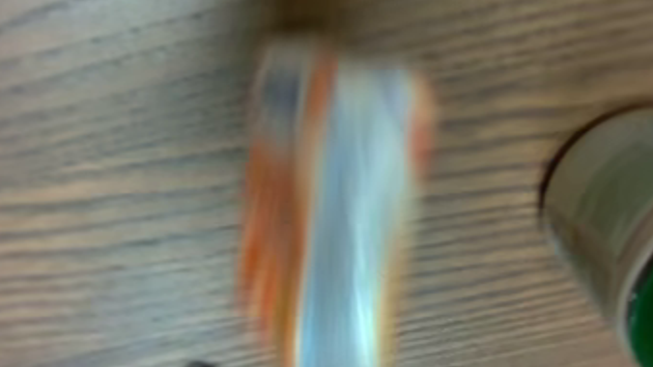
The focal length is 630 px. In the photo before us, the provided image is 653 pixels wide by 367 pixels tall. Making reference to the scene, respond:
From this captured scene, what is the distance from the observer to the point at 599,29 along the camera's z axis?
7.53 inches

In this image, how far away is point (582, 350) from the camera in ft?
0.828

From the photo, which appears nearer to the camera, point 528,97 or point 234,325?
point 528,97

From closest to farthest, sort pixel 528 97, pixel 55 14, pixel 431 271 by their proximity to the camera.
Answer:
pixel 55 14 → pixel 528 97 → pixel 431 271

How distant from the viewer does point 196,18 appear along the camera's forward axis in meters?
0.180

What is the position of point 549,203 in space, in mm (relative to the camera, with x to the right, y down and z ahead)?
(75, 7, 210)

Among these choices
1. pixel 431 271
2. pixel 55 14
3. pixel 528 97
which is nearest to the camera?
pixel 55 14

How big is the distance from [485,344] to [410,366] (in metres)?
0.031

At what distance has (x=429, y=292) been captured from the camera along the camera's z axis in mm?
233

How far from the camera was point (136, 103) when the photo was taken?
190 millimetres

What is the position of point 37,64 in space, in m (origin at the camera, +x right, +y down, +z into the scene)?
(-0.084, -0.035, 0.182)

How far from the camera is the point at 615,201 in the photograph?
0.587 ft

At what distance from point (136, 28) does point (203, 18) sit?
0.020 m

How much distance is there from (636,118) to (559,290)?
7.4 centimetres

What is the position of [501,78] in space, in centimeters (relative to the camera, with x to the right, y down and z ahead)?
(5.5, -3.3, 19.6)

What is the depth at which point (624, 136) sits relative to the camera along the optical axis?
19.3 centimetres

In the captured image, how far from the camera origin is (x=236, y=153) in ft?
0.657

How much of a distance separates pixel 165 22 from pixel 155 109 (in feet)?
0.089

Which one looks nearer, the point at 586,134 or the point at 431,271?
the point at 586,134

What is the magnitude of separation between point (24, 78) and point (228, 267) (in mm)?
89

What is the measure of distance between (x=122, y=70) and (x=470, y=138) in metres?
0.111

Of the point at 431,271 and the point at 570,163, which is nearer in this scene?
the point at 570,163

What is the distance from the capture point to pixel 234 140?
0.650 ft
